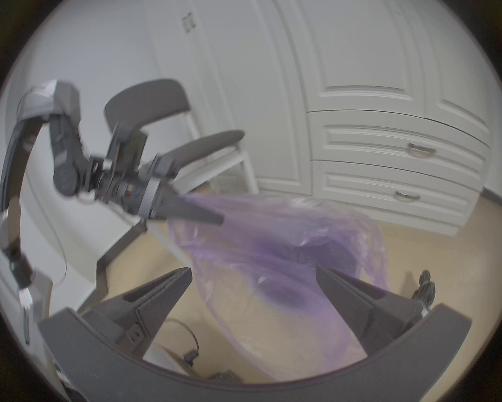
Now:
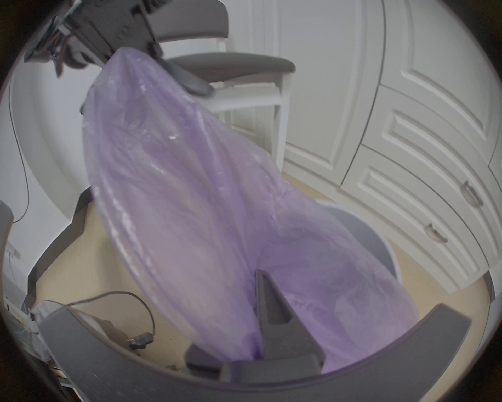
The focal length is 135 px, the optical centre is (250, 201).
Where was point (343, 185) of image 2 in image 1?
[314, 193]
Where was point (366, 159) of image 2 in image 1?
[321, 168]
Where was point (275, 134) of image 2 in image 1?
[246, 179]
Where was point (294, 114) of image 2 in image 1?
[258, 154]
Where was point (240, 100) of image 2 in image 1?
[216, 169]
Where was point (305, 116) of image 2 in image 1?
[266, 153]
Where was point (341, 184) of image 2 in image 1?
[312, 193]
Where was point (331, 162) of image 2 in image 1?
[297, 180]
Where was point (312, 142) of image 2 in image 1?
[278, 170]
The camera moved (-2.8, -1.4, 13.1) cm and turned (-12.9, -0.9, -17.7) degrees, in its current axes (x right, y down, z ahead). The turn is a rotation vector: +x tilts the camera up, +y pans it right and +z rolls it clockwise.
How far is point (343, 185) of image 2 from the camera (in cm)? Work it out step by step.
Match in image 1: (314, 193)
Lens distortion: too large to triangulate
Depth: about 43.7 cm
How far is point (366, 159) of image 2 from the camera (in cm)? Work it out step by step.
Match in image 1: (321, 168)
Lens distortion: too large to triangulate
Depth: about 32.8 cm
